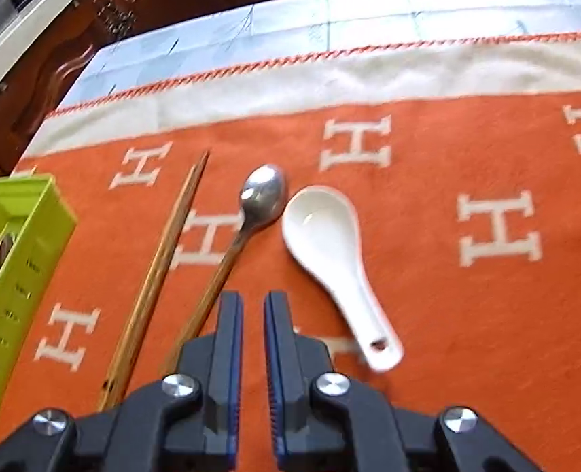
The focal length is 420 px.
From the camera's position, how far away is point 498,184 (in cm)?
22.0

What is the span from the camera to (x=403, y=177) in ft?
0.793

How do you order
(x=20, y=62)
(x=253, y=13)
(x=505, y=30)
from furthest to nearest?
(x=20, y=62), (x=253, y=13), (x=505, y=30)

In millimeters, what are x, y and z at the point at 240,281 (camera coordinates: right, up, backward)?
(-28, -26, -235)

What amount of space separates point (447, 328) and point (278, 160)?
156 millimetres

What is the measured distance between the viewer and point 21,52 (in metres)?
0.455

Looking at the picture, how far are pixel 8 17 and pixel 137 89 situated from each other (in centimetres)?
35.0

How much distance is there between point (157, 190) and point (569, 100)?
30.8cm

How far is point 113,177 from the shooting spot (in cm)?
32.0

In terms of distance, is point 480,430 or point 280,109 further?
point 280,109

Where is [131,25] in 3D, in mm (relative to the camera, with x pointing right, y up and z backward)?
(-319, 426, -723)

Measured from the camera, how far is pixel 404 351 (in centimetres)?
18.8

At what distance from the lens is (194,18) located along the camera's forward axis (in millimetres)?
979

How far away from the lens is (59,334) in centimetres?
24.7

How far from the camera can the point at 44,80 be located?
0.528 m

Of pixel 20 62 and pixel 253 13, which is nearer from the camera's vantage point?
pixel 253 13

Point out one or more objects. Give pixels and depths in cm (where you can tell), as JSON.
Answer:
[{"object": "orange H-patterned cloth", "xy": [555, 269], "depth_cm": 18.4}, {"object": "green utensil tray", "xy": [24, 202]}, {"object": "white ceramic spoon", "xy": [331, 264], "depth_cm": 21.6}, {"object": "wood-handled metal spoon", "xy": [242, 235], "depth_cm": 24.7}]

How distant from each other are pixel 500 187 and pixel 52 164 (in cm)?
38.9
